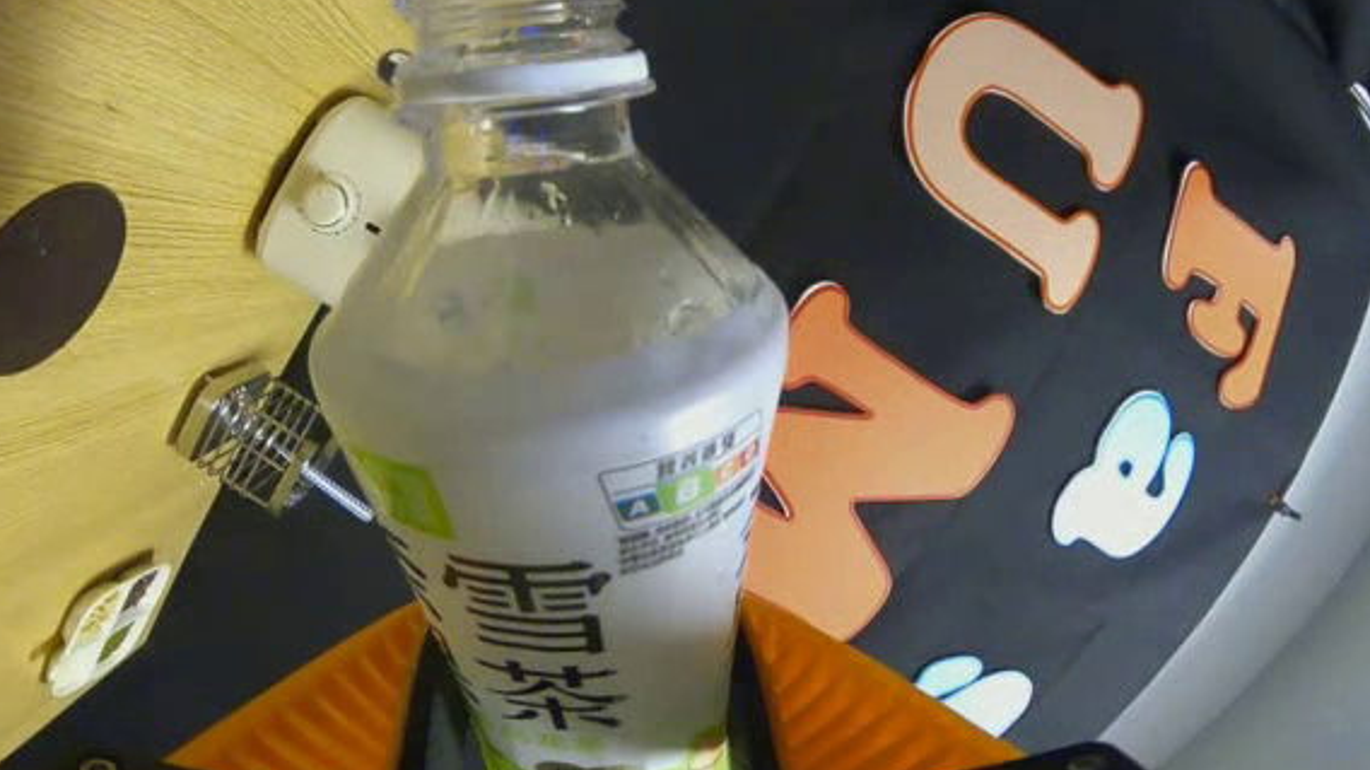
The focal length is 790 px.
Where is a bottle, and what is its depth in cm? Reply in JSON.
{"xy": [551, 331], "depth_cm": 8.2}
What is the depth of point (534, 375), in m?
0.08
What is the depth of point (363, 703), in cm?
10.1
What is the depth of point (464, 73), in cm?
8.3
